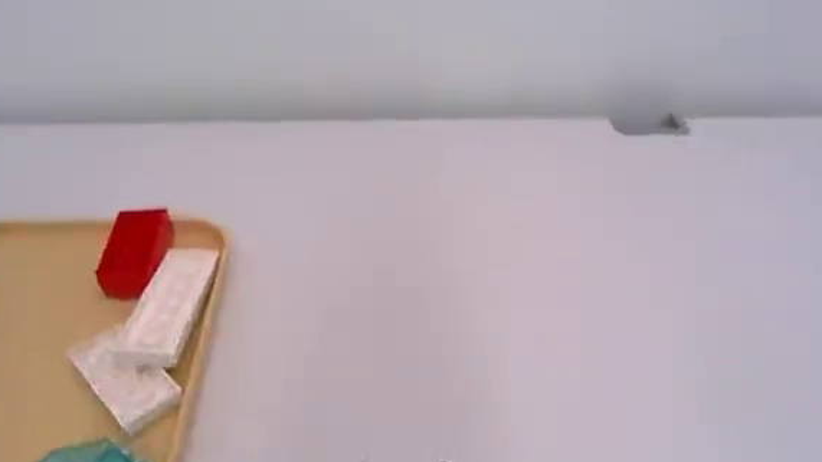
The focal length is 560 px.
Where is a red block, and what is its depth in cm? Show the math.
Position in the image: (140, 238)
Opposite edges: (108, 241), (160, 262)
Size in the image = sqrt((160 - 108)**2 + (262 - 241)**2) = 56 px
True size ~ 3.5 cm
Distance = focal length * true size / size in the image = 560 * 3.5 / 56 = 35.0 cm
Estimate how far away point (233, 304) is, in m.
0.347
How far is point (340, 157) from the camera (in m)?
0.464
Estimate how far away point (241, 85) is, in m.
0.513
